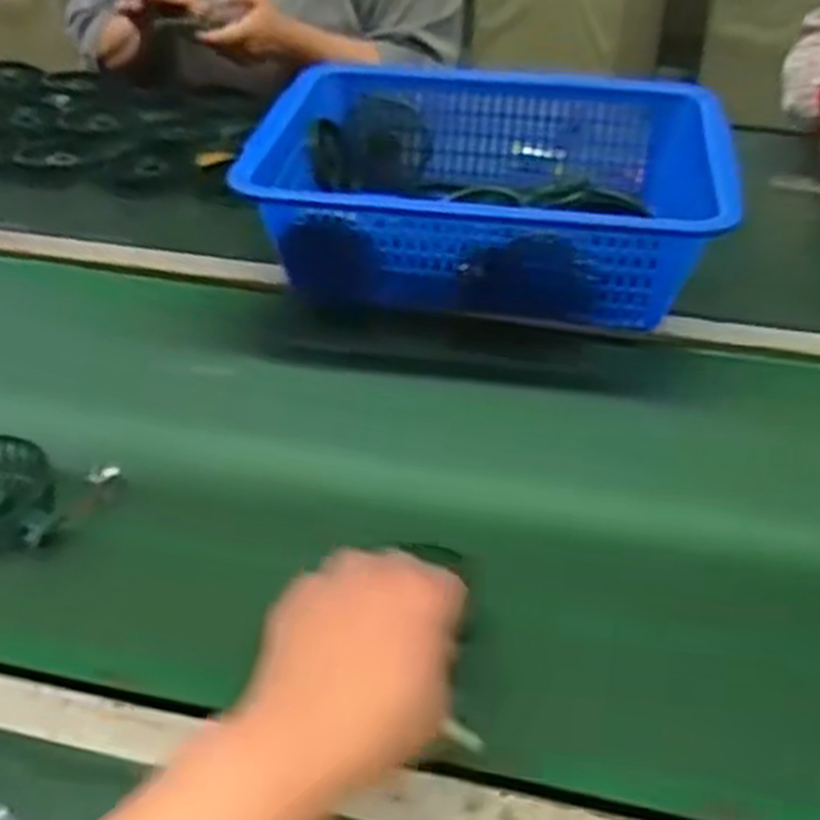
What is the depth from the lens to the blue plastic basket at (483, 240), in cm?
87.1
